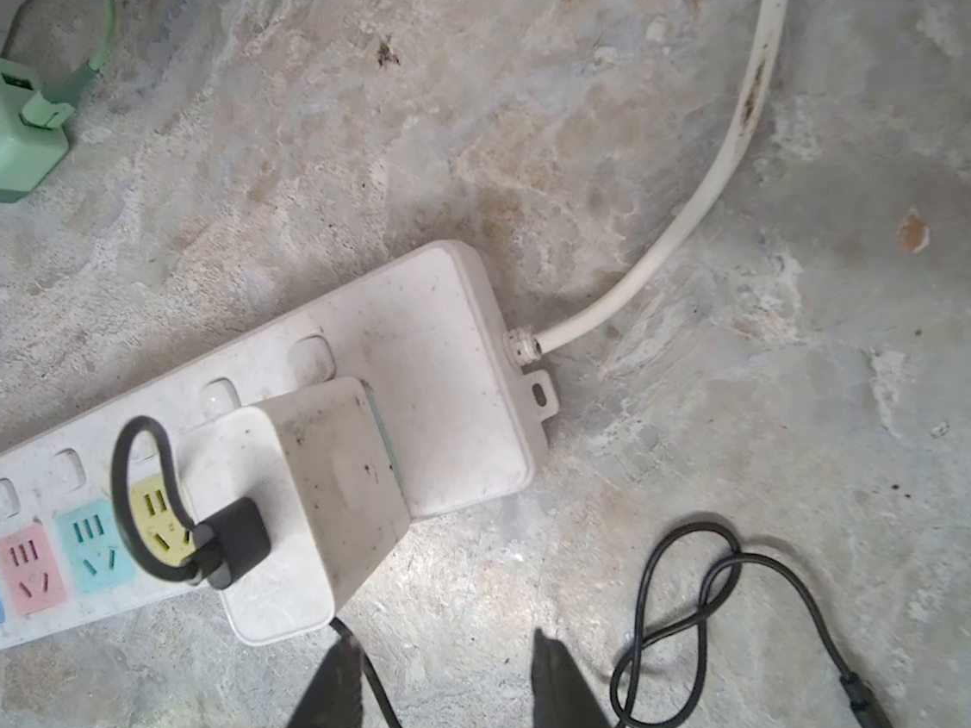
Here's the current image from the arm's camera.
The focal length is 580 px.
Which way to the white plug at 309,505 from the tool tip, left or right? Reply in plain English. To line up with the white plug at 309,505, the gripper must shift left.
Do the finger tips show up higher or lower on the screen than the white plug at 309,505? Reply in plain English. In the photo, the finger tips appear lower than the white plug at 309,505.
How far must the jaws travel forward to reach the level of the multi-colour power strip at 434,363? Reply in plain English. In the gripper's forward direction, the gap from the tips to the multi-colour power strip at 434,363 measures 10.3 centimetres.
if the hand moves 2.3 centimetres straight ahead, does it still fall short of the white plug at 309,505 yes
